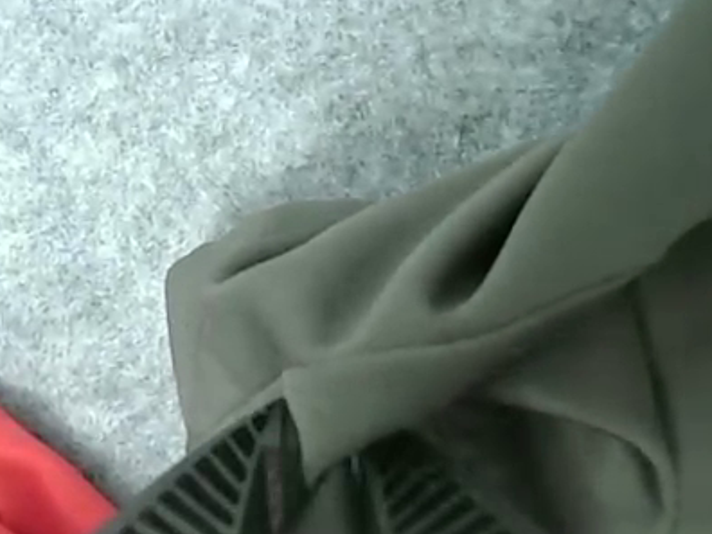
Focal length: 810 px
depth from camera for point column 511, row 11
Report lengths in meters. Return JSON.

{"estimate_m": 0.179}

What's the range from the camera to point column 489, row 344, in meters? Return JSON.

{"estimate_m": 0.130}

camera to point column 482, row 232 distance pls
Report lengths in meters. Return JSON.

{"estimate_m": 0.136}

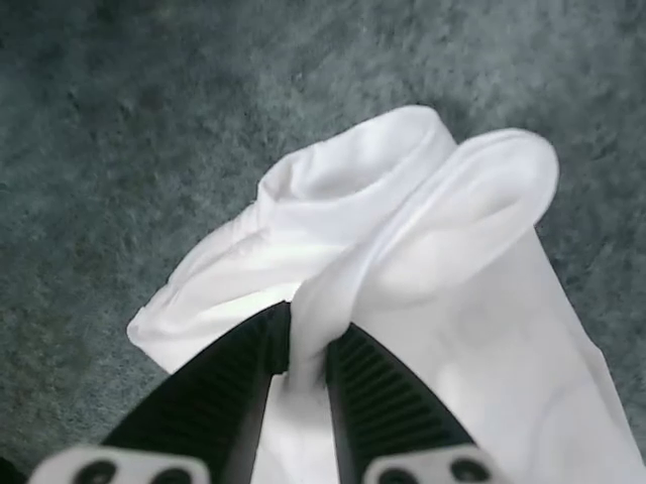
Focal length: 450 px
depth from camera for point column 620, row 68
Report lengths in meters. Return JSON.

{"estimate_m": 0.135}

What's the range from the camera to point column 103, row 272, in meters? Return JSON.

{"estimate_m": 0.173}

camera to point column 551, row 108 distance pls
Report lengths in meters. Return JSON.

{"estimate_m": 0.141}

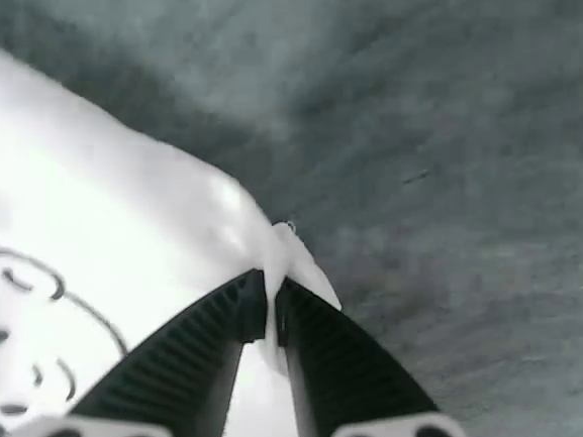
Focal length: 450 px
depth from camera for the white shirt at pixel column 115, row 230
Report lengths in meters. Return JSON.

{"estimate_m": 0.132}

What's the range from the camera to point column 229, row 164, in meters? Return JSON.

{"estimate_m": 0.126}

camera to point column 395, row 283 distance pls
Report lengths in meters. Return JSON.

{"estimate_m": 0.143}

